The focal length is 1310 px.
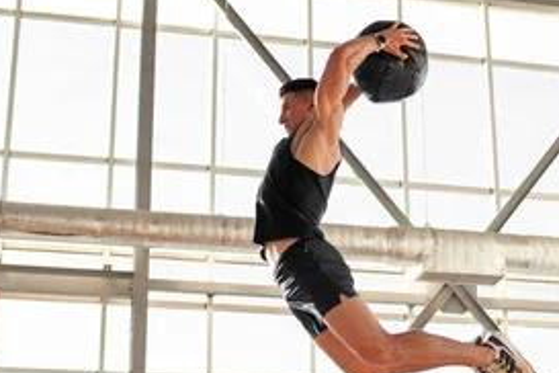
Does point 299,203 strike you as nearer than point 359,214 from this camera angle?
Yes

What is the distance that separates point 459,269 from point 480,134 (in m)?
2.77

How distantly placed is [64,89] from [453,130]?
14.5ft

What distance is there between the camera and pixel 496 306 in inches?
565

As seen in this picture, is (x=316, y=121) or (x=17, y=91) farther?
(x=17, y=91)

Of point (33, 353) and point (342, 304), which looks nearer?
point (342, 304)

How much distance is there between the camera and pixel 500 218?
13.7 m

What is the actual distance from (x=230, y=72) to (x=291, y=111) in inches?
327

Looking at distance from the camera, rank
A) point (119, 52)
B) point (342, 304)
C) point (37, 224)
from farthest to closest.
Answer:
1. point (119, 52)
2. point (37, 224)
3. point (342, 304)

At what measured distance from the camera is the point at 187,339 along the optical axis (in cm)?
1362

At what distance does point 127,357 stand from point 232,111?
120 inches

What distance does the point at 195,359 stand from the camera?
533 inches

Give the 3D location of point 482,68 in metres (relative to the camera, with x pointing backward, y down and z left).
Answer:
(-15.53, -1.39, -2.40)

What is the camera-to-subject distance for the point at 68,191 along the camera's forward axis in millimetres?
14075

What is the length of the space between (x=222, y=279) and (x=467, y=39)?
4.30 meters

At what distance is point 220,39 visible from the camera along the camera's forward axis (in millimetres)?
14894

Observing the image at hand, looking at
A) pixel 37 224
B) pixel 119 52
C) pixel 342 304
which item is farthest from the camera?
pixel 119 52

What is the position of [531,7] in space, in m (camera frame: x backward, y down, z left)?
(-15.93, -2.17, -3.05)

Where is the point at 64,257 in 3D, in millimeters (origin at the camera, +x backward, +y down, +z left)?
(-13758, 739, 2238)

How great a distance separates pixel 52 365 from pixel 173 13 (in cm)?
426

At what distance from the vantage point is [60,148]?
1420cm

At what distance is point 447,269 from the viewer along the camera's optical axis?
508 inches

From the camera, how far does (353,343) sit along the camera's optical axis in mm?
6194
